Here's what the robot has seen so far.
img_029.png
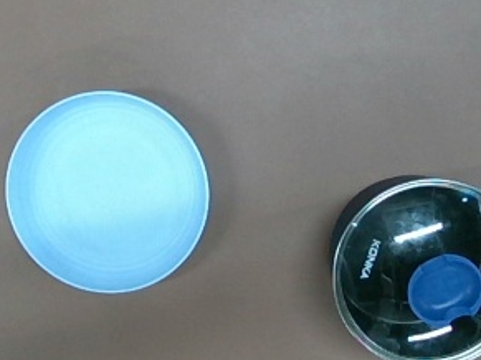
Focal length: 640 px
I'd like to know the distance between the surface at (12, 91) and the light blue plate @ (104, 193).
About 14.0 centimetres.
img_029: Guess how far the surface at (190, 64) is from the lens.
About 63.4 centimetres.
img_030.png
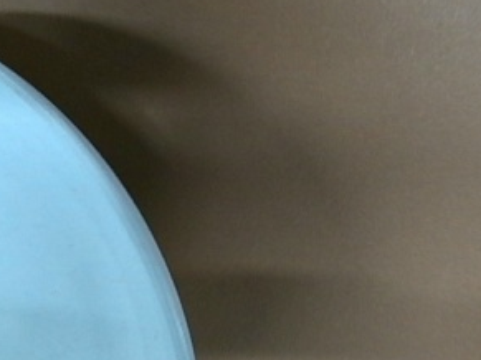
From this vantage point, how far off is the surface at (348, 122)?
About 18.4 centimetres.
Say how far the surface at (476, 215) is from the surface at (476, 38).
About 5.1 centimetres.
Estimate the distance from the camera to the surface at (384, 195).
About 18.9 centimetres.
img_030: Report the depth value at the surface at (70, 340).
About 19.1 centimetres.
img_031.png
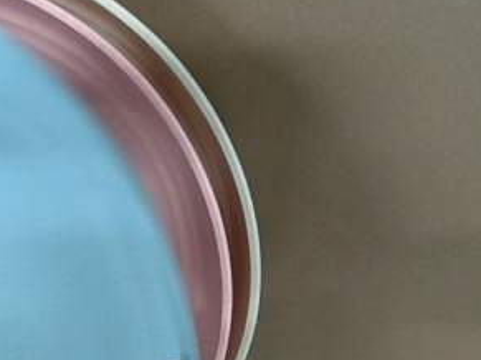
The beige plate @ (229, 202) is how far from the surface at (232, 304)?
About 3.1 centimetres.
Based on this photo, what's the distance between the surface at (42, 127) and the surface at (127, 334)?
About 6.8 centimetres.
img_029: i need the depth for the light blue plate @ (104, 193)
About 63.6 centimetres.
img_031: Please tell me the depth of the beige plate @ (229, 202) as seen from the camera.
About 19.3 centimetres.
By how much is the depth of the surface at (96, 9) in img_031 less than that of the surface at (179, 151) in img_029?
43.0 centimetres.
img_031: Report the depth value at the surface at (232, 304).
About 19.2 centimetres.
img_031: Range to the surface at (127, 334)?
About 19.6 centimetres.
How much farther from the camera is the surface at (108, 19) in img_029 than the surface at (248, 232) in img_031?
42.7 centimetres.
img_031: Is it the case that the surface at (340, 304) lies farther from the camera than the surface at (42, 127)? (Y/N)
Y.
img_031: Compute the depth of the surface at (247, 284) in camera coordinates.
About 20.1 centimetres.
